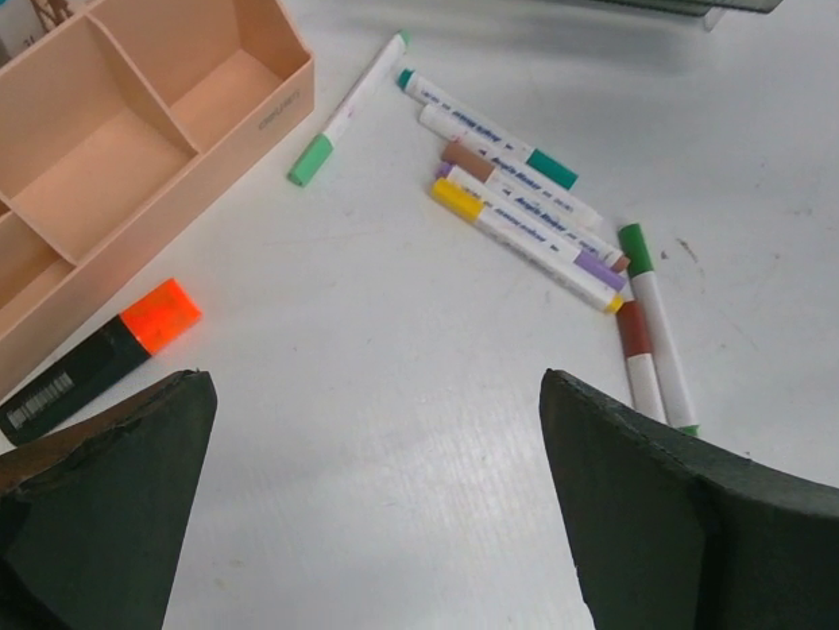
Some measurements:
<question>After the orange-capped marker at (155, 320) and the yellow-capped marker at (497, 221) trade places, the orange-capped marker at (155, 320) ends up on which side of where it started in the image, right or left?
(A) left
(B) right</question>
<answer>(B) right</answer>
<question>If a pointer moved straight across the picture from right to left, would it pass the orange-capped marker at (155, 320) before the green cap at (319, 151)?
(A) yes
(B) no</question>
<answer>(B) no</answer>
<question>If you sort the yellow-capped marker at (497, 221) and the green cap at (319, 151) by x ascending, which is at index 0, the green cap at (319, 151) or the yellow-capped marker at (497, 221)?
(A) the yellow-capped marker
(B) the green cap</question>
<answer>(B) the green cap</answer>
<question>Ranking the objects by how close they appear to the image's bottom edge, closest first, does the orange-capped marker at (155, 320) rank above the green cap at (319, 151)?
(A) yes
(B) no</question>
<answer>(A) yes</answer>
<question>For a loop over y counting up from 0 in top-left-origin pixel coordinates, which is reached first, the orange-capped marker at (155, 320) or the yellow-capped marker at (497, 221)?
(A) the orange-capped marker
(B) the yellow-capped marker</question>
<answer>(B) the yellow-capped marker</answer>
